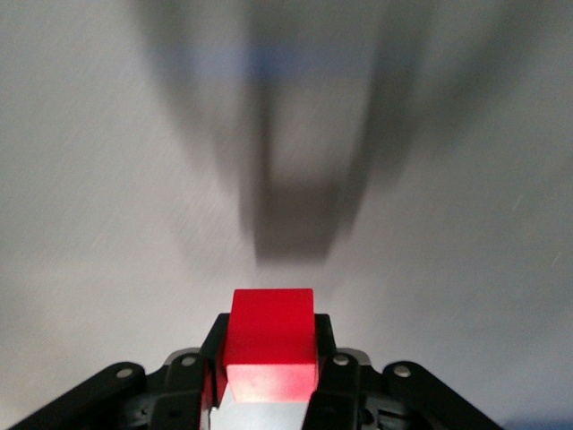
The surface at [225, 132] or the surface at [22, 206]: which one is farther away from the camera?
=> surface at [22, 206]
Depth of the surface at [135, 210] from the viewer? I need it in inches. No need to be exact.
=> 6
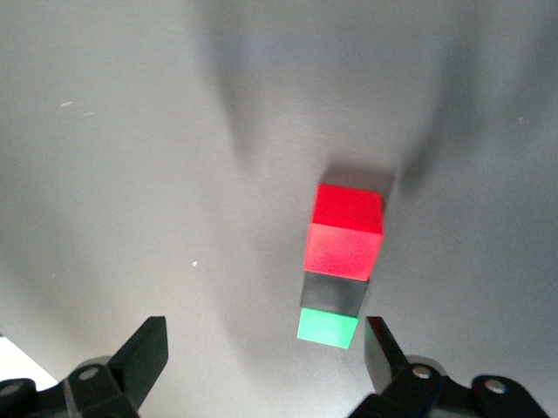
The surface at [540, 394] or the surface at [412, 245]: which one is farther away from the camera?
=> surface at [540, 394]
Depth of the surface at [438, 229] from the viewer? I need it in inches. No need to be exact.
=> 7
